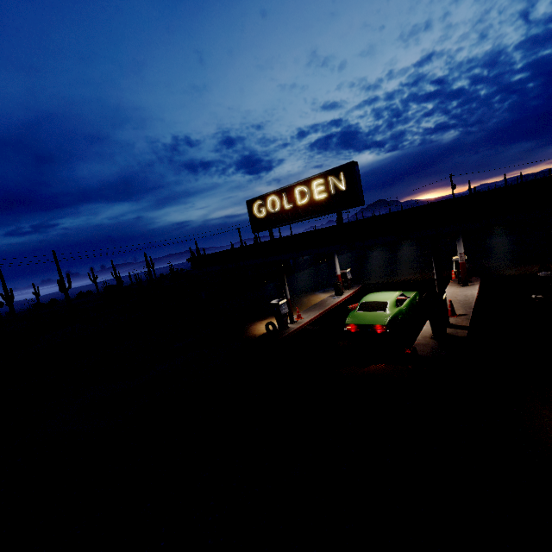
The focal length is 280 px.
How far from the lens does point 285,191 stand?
11.6 meters

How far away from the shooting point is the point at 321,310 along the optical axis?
16.6m

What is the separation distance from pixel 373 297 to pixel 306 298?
9126 mm

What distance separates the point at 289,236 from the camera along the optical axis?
9367 mm

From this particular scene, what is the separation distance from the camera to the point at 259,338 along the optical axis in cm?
1377

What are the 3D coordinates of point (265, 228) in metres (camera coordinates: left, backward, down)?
(0.49, -12.64, -2.15)

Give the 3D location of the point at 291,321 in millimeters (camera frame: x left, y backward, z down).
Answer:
(-825, -15094, 2476)

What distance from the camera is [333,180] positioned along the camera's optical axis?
10.2 meters

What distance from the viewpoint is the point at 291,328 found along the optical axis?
14.3 m

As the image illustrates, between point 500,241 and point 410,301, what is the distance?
76.0 ft

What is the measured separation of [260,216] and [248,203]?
93cm

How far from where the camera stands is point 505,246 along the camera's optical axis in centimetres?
2525

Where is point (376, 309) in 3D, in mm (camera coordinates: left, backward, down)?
(-4101, -11266, 1355)

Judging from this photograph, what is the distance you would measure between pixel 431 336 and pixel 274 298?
547 inches

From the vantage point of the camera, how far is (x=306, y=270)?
3512 cm

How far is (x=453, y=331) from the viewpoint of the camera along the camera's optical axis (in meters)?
10.0

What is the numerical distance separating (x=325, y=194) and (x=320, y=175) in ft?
2.42
